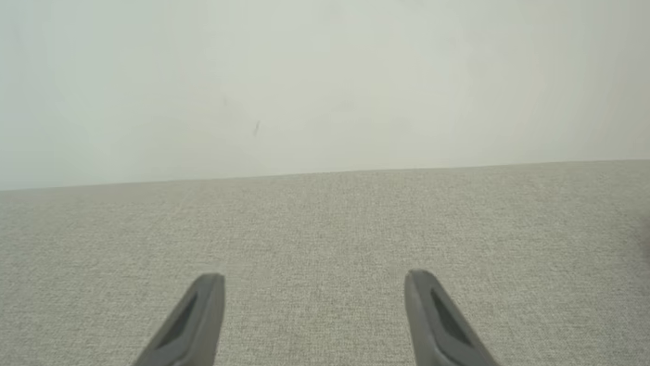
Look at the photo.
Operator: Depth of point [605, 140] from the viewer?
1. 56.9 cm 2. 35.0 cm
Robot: 1.
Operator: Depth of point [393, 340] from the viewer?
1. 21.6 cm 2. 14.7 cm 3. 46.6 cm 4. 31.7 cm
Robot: 1.
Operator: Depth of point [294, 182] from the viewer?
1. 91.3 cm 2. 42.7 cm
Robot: 2.
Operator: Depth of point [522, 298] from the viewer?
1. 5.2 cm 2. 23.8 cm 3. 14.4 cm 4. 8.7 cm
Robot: 2.
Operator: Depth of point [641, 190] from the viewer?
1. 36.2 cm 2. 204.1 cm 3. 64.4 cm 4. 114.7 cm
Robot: 1.
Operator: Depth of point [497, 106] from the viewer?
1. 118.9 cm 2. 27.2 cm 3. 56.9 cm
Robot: 3.
